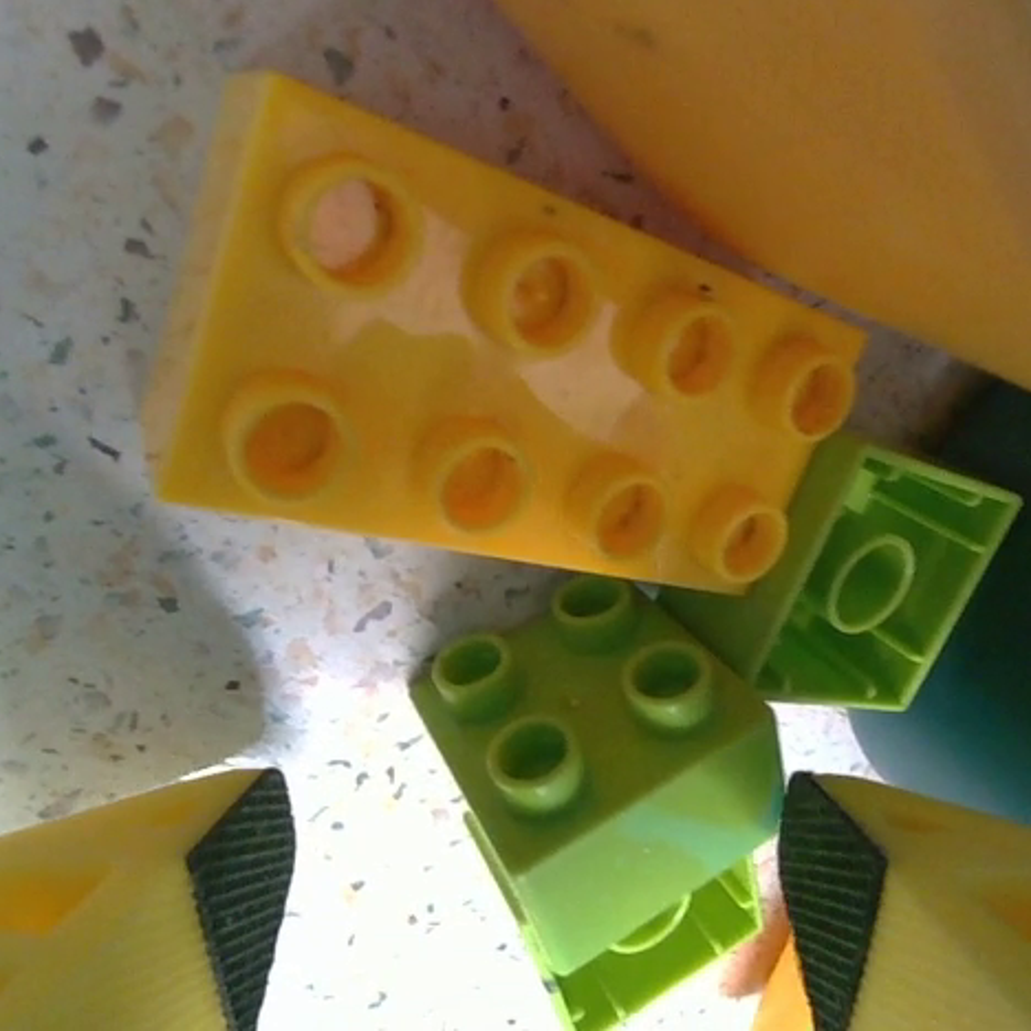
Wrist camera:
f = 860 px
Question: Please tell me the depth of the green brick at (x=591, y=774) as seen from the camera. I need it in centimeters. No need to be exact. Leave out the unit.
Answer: 9

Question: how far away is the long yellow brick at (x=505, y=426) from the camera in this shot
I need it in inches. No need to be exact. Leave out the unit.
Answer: 3

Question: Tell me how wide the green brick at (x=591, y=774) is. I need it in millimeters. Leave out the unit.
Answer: 32

